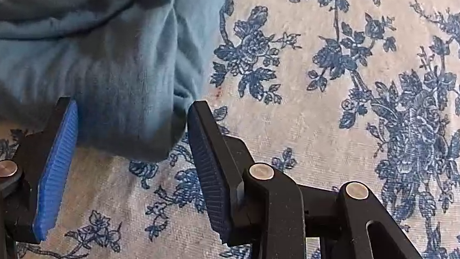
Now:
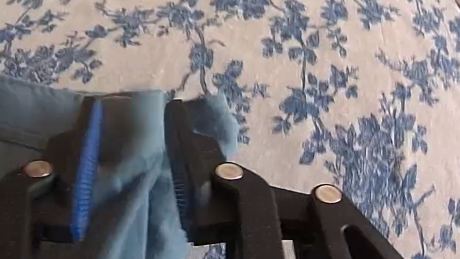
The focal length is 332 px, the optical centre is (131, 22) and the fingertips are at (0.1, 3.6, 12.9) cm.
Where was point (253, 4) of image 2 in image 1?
out of view
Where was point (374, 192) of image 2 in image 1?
[420, 161]
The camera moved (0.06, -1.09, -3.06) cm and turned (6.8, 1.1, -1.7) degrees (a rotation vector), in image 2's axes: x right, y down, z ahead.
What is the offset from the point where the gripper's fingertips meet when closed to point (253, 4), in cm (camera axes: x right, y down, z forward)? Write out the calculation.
In image 1: out of view, so can't triangulate
Estimated depth ≈ 25.3 cm
Right of the camera ≈ 9.8 cm
Down from the camera ≈ -1.5 cm
From the fingertips = (right, down, depth) − fingertips = (9.8, -1.5, 25.3) − (0.1, 3.6, 12.9) = (9.7, -5.1, 12.4) cm
Between the fingers? no
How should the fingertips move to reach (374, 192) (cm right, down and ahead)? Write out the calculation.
In image 1: (420, 161)
Lens distortion: too large to triangulate
Estimated depth ≈ 12.3 cm
Right of the camera ≈ 13.0 cm
Down from the camera ≈ 9.1 cm
From the fingertips = (right, down, depth) − fingertips = (13.0, 9.1, 12.3) − (0.1, 3.6, 12.9) = (12.9, 5.5, -0.6) cm
Between the fingers? no
